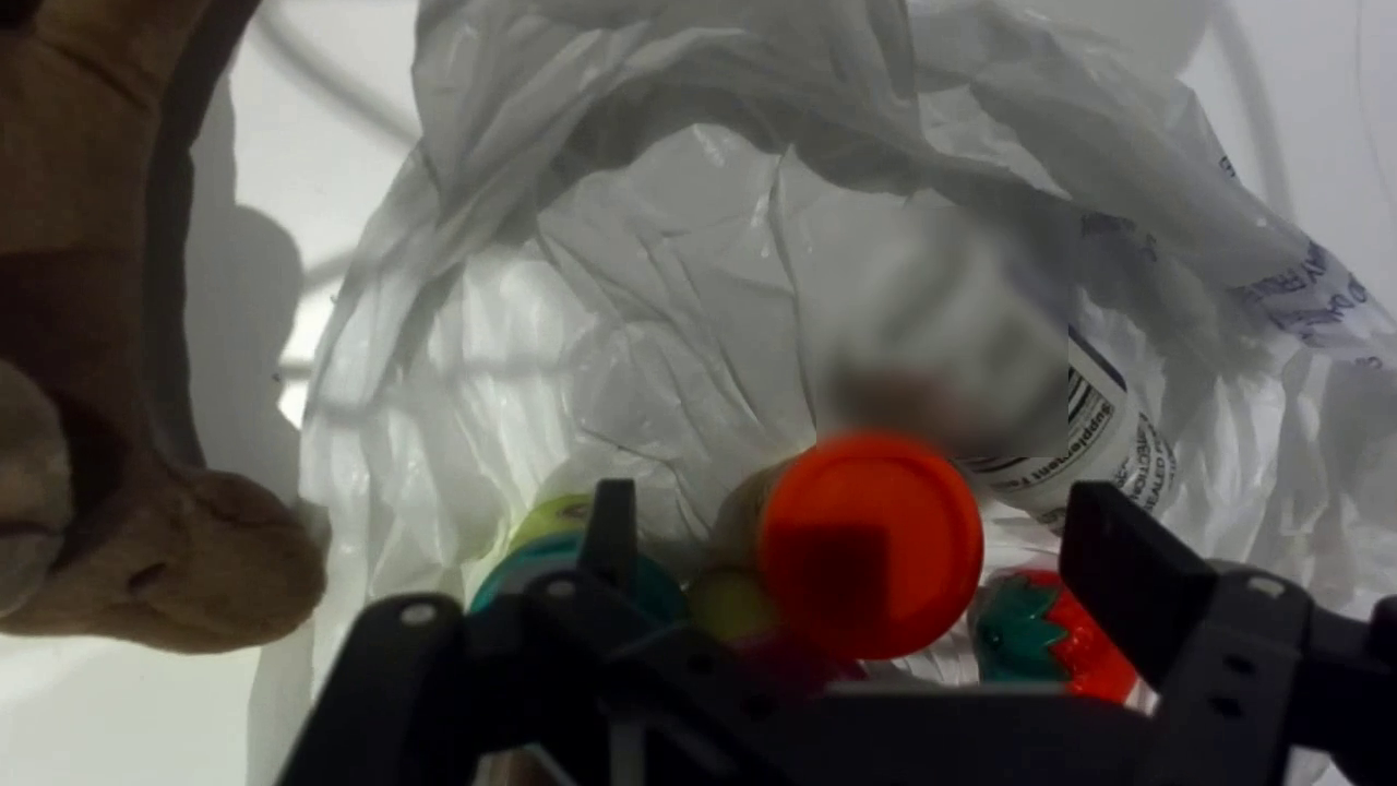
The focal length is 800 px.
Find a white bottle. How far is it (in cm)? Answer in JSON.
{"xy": [963, 353], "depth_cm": 18.4}
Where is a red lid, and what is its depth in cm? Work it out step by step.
Location: (870, 542)
Opposite edges: (870, 433), (870, 658)
Size in the image = 658 - 433 = 225 px
True size: about 5.0 cm
Depth = focal length * true size / size in the image = 800 * 5.0 / 225 = 17.8 cm
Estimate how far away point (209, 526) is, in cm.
17.2
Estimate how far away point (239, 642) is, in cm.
18.0
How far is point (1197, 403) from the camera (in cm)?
22.0
